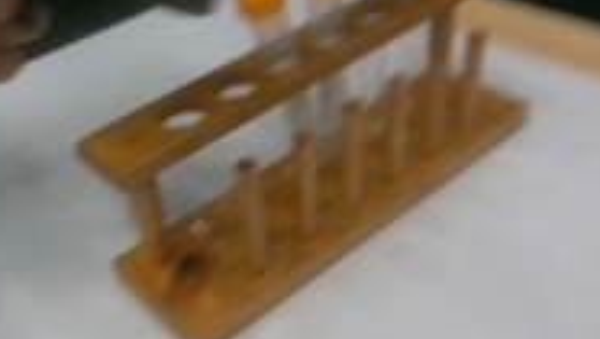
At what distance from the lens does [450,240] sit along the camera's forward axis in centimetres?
34.7

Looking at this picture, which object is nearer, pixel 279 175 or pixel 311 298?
pixel 311 298

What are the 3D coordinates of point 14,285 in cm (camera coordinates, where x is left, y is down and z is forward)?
(14.3, 5.8, 33.6)

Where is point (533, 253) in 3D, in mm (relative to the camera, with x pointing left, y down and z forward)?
(-107, 39, 338)

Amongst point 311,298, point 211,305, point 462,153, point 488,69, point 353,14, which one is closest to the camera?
point 211,305

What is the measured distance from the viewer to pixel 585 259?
333 mm

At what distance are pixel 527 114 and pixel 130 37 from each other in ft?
1.01

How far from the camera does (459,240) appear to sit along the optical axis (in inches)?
13.66

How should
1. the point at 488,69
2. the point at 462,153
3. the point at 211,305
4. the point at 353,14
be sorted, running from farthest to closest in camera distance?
the point at 488,69, the point at 462,153, the point at 353,14, the point at 211,305

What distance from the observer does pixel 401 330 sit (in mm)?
304

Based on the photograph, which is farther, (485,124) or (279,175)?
(485,124)

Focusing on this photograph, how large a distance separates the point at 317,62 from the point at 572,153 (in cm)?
16.3

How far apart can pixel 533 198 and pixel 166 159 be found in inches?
7.67

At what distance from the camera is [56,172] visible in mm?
412

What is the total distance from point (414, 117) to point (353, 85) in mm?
44

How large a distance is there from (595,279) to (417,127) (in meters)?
0.12

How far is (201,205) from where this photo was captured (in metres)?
0.38

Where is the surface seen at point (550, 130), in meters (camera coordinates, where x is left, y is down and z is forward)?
(-0.140, -0.022, 0.415)

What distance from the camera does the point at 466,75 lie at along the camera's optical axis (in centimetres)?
37.3

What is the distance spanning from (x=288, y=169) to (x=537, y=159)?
135 millimetres

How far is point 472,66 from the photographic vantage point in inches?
14.48

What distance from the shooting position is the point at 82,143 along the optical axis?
28.1 cm
